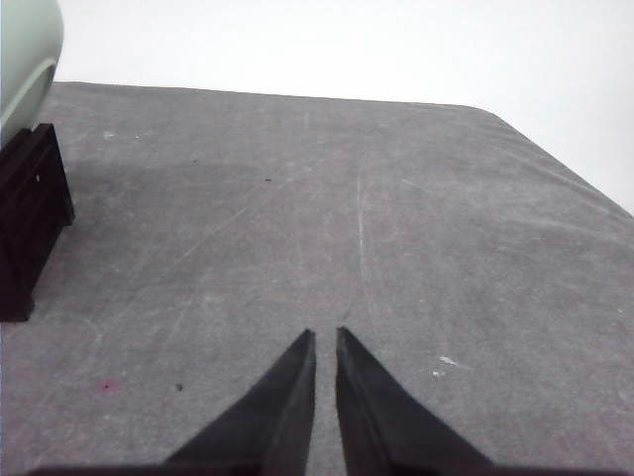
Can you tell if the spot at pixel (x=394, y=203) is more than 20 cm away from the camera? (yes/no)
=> yes
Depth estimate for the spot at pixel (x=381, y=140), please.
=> It's roughly 57.7 cm from the lens.
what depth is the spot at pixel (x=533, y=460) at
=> Looks like 22.5 cm.
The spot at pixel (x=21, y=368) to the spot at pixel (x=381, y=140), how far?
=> About 45.6 cm apart.
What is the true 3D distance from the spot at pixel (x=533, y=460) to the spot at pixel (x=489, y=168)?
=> Roughly 37.9 cm.
